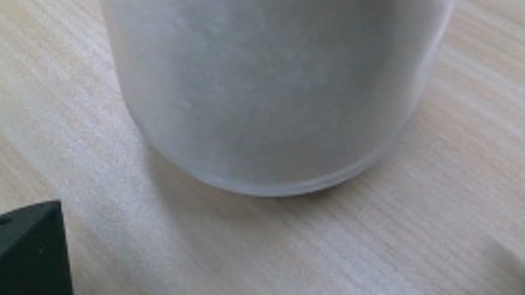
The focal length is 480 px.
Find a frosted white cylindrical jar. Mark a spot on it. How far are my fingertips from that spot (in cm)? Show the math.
Where the fingertips would meet: at (292, 215), depth ~ 11.2 cm
Frosted white cylindrical jar: at (276, 20), depth ~ 8.8 cm
Ahead = object depth - fingertip depth = 8.8 - 11.2 = -2.4 cm
Right of the fingertips ~ -0.5 cm
Down from the fingertips ~ -3.7 cm
Total distance = sqrt(ahead**2 + right**2 + down**2) = sqrt((-2.4)**2 + (-0.5)**2 + (-3.7)**2) = 4.4 cm
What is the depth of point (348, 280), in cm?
13.4
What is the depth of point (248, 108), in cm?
10.8
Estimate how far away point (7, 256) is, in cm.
7.4
